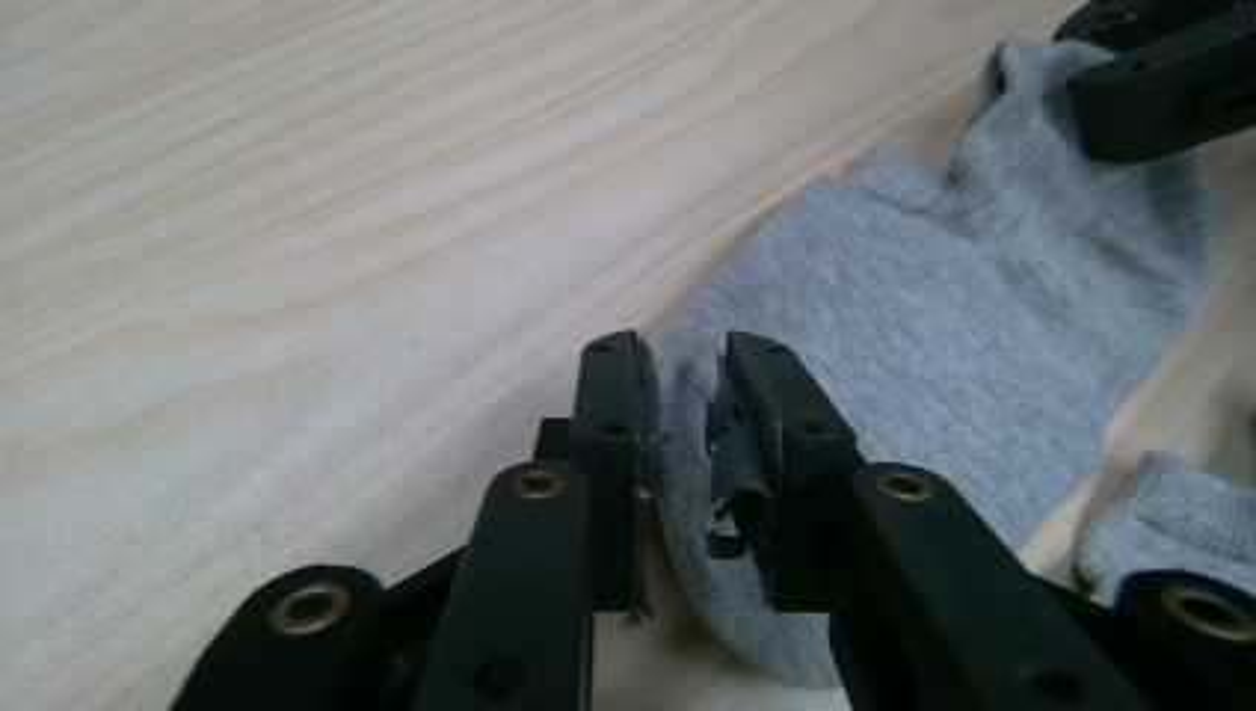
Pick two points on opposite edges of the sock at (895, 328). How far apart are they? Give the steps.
True size ≈ 7.3 cm
Endpoints: (786, 209), (1054, 502)
Size in the image = √((1054 - 786)² + (502 - 209)²) = 397 px
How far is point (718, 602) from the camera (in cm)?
9.2
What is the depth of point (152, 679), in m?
0.094
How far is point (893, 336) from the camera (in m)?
0.122
